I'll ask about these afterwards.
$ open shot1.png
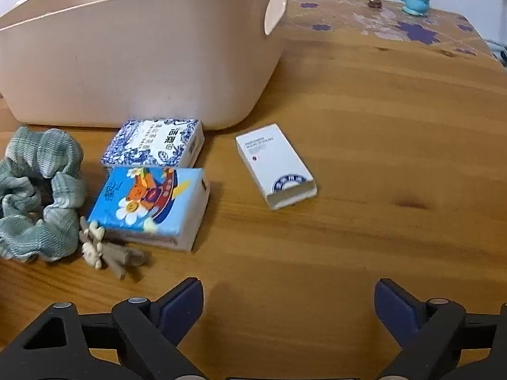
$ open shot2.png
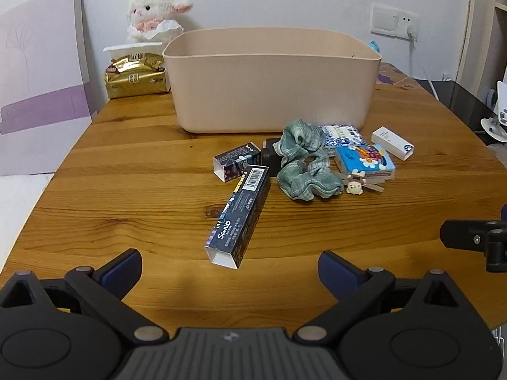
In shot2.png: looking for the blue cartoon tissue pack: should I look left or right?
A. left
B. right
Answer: B.
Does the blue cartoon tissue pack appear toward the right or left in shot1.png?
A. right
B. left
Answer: B.
